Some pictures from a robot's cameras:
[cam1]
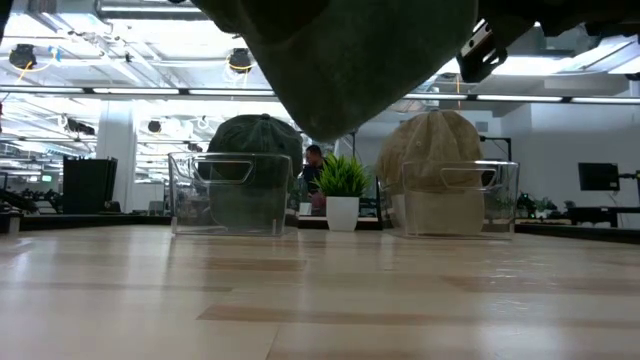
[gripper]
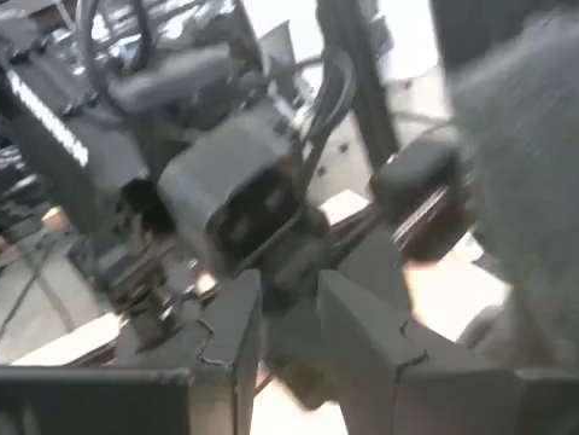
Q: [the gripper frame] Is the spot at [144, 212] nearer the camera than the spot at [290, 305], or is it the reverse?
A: Between the spot at [144, 212] and the spot at [290, 305], the one more in the foreground is the spot at [290, 305].
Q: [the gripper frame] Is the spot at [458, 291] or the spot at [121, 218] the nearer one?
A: Between the spot at [458, 291] and the spot at [121, 218], the lens is nearest to the spot at [121, 218].
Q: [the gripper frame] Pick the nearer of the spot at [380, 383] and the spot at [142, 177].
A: Measured from the camera, the closer of the spot at [380, 383] and the spot at [142, 177] is the spot at [380, 383].
